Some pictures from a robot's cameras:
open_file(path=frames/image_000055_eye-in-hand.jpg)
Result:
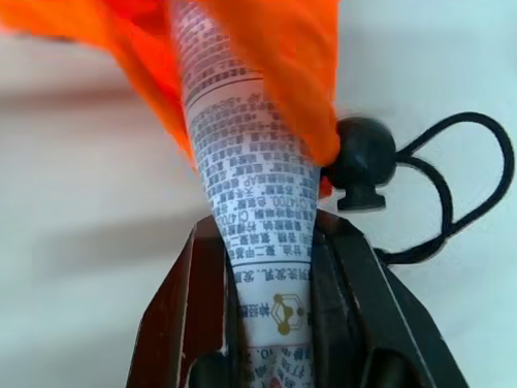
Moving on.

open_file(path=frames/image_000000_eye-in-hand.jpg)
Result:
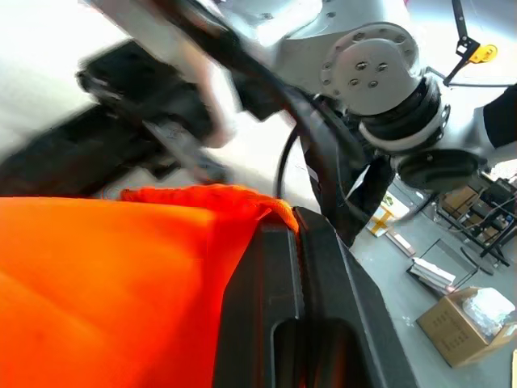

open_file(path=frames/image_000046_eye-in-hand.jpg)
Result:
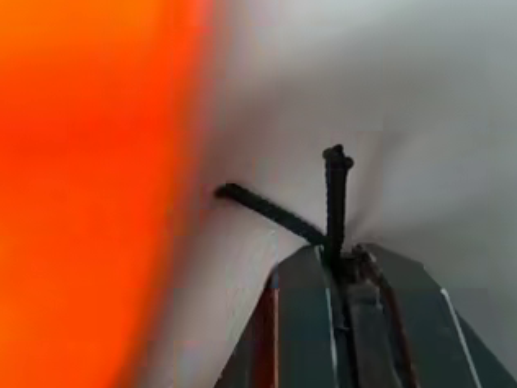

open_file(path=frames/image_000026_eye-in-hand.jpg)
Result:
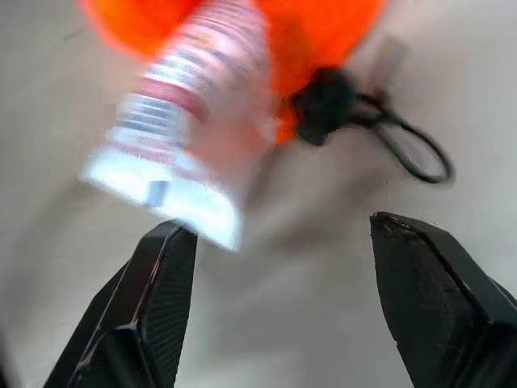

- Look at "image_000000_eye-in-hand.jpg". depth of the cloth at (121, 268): 90 millimetres.
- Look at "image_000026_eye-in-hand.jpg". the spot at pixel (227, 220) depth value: 85 millimetres.
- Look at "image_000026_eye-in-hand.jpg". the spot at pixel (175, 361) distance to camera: 73 millimetres.
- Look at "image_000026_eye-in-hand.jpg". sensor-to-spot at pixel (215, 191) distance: 84 millimetres.
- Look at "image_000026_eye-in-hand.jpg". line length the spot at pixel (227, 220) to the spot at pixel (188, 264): 16 millimetres.
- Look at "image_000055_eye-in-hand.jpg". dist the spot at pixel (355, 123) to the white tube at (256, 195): 29 millimetres.
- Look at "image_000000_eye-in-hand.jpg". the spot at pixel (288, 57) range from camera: 183 millimetres.
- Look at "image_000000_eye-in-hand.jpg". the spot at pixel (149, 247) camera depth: 93 millimetres.
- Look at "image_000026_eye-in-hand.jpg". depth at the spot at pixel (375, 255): 92 millimetres.
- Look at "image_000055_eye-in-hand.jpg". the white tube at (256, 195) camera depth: 71 millimetres.
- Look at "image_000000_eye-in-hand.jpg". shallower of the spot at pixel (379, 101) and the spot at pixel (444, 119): The spot at pixel (379, 101).
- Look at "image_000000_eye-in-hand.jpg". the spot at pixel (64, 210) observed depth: 95 millimetres.
